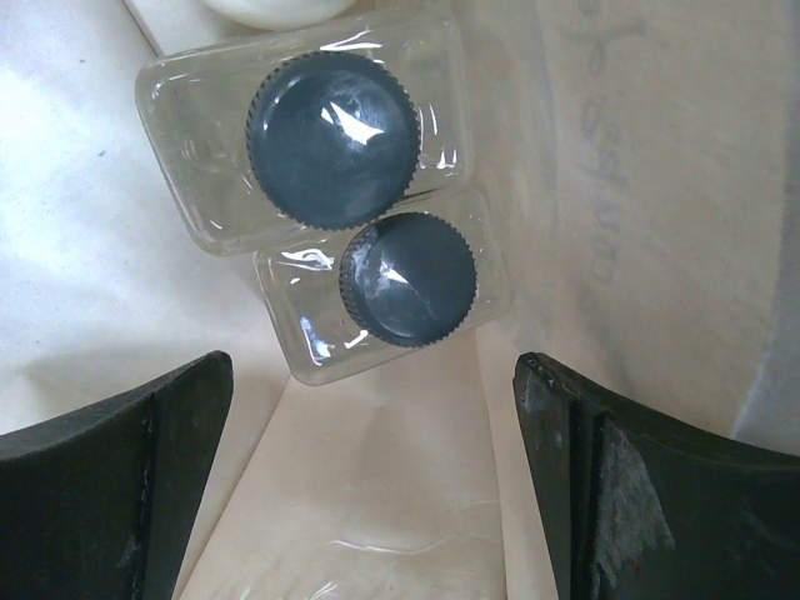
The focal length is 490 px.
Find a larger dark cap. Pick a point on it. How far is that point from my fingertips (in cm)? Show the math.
Where the fingertips would meet: at (374, 360), depth ~ 14.9 cm
Larger dark cap: at (331, 138), depth ~ 9.9 cm
Forward = object depth - fingertip depth = 9.9 - 14.9 = -5.0 cm
Right of the fingertips ~ -0.6 cm
Down from the fingertips ~ -5.0 cm
Total distance = sqrt(forward**2 + right**2 + down**2) = sqrt((-5.0)**2 + (-0.6)**2 + (-5.0)**2) = 7.1 cm
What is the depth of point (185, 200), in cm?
11.6
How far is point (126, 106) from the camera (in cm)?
21.0
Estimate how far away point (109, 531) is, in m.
0.083
